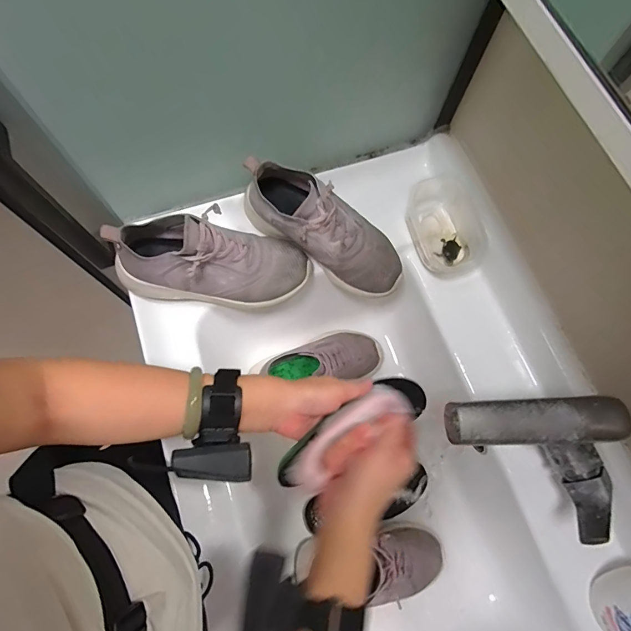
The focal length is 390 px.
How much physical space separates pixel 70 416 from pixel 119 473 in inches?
4.38

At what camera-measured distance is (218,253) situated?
43.5cm

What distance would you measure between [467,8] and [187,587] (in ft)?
2.009

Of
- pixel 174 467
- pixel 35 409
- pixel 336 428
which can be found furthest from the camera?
pixel 336 428

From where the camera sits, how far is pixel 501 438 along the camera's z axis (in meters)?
0.305

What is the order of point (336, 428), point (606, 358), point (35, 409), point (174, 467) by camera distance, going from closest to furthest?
point (35, 409) → point (174, 467) → point (336, 428) → point (606, 358)

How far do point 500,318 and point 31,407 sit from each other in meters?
0.524

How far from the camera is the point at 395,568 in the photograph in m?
0.481

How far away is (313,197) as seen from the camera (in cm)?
44.6

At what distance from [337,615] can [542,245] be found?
1.633 ft

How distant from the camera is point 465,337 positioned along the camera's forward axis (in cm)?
54.9

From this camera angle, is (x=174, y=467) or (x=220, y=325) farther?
(x=220, y=325)

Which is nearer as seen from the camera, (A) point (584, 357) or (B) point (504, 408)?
(B) point (504, 408)

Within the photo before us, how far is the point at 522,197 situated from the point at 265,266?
14.56 inches

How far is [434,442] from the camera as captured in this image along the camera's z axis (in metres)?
0.583

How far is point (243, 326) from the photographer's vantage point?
556 millimetres

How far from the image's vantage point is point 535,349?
505mm

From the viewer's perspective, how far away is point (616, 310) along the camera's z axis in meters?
0.490

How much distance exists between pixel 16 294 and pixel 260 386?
28.15 inches

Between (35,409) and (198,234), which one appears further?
(198,234)

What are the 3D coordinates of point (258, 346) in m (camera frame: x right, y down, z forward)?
(-0.087, 0.048, 0.590)

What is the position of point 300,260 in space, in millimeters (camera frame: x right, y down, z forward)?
(-19, -69, 489)

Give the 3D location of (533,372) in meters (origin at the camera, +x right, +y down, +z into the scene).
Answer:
(0.283, 0.074, 0.502)
